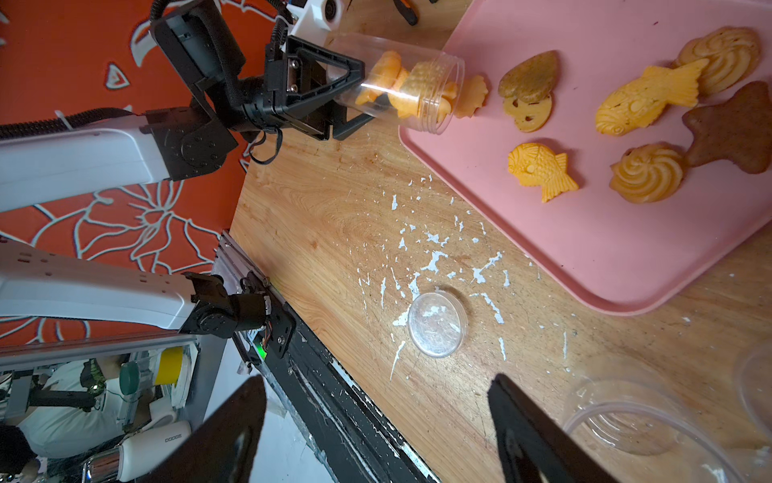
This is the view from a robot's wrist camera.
To move the tan round cookie at (529, 81) onto the spot of the jar at (408, 89) by the shortest path, which way does it go in the image, left or right?
Left
Supposing the image were spun a quarter turn twice, would the tan round cookie at (529, 81) lie to the left or right of the jar at (408, 89)?
Left
